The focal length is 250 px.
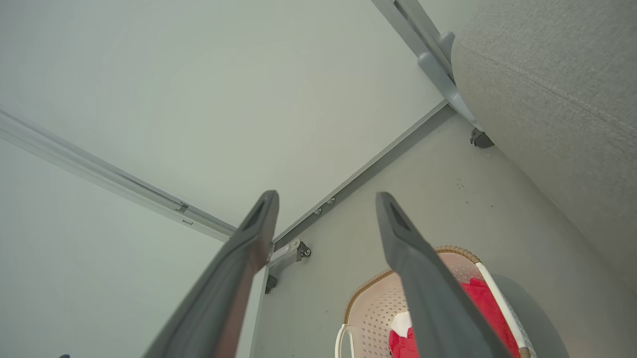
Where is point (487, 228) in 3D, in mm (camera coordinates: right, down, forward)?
(368, 106, 512)

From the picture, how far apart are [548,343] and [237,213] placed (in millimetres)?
971

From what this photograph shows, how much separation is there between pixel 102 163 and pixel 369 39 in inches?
38.11

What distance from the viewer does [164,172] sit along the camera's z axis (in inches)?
35.66

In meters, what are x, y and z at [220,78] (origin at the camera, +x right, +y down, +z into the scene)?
(-0.274, -0.290, 0.699)

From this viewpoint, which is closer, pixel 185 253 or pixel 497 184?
pixel 497 184

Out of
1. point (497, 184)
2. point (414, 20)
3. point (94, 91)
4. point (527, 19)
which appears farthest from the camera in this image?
point (94, 91)

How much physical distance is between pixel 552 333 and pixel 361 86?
66.1cm

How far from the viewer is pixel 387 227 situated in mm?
94

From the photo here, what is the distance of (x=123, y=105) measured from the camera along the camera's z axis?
74.6cm

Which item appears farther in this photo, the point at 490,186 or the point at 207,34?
the point at 207,34

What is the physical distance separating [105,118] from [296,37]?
665 millimetres

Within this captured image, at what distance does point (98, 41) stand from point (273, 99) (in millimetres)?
488

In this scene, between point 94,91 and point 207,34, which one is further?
point 94,91

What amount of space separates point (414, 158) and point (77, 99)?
1.084m

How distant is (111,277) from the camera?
66.9 centimetres

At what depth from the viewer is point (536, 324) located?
1.227ft

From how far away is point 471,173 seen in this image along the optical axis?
0.611 m

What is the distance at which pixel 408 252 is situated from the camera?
0.080 meters

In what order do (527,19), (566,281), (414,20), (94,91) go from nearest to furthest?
(527,19), (566,281), (414,20), (94,91)

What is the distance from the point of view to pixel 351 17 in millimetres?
603

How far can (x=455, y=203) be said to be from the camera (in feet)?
1.982

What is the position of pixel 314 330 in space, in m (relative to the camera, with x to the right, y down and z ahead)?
(-0.002, 0.470, 0.750)
